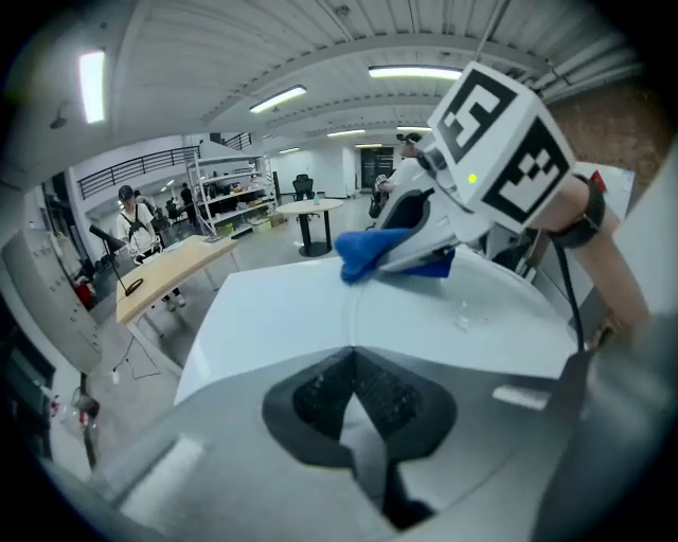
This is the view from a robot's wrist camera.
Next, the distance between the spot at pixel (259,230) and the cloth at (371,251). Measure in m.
approx. 4.07 meters
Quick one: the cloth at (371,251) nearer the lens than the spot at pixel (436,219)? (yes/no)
no
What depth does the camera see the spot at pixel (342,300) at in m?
approx. 0.16 meters
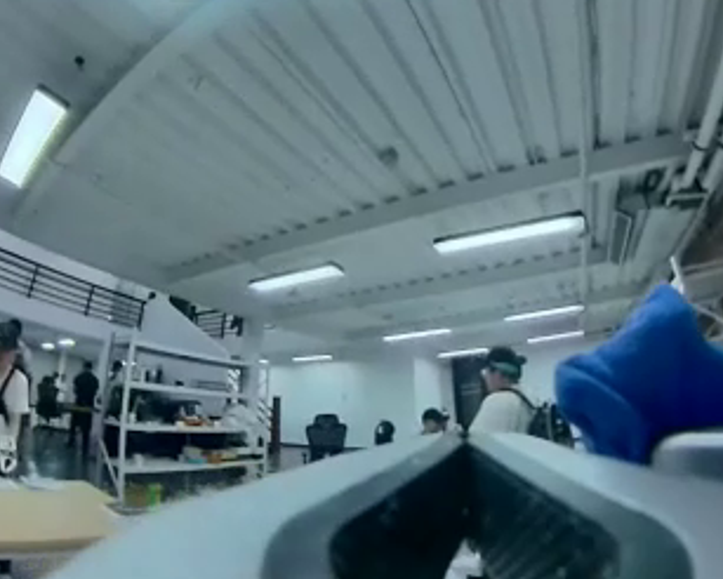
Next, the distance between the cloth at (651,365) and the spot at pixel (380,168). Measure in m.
approx. 2.47 meters
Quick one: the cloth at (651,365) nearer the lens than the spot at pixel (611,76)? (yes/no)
yes
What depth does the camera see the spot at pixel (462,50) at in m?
approx. 1.44 meters
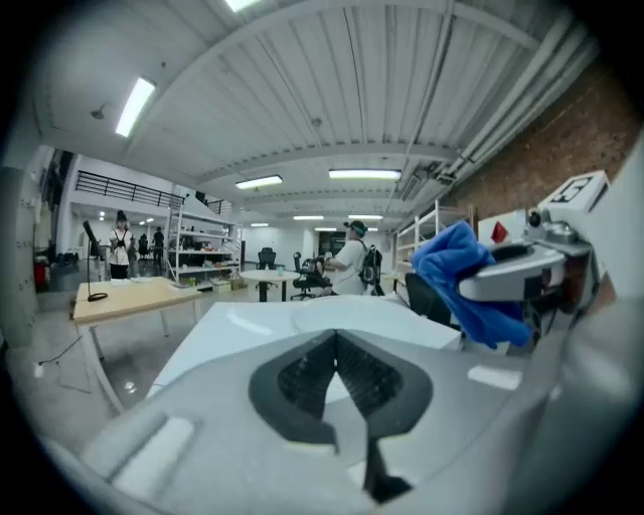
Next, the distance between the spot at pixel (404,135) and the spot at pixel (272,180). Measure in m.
approx. 2.36 meters
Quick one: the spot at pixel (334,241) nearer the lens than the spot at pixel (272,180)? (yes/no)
no
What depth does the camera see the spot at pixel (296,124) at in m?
approx. 1.63 meters
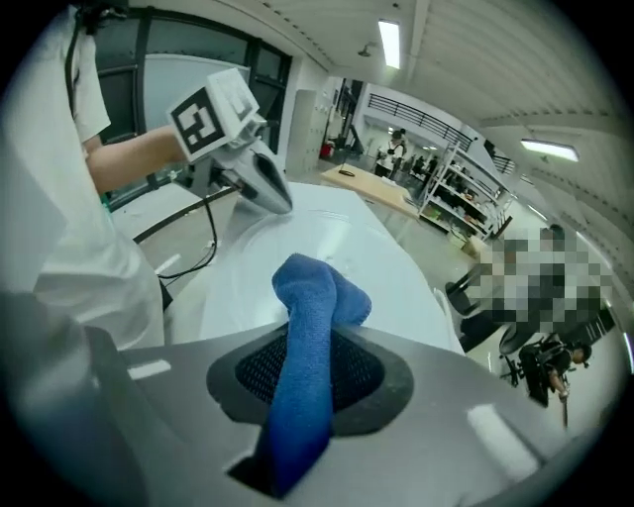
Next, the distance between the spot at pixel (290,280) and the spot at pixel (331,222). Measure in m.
approx. 0.17 meters
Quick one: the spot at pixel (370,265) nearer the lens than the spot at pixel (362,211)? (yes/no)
yes
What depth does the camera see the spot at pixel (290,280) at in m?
approx. 0.10 meters
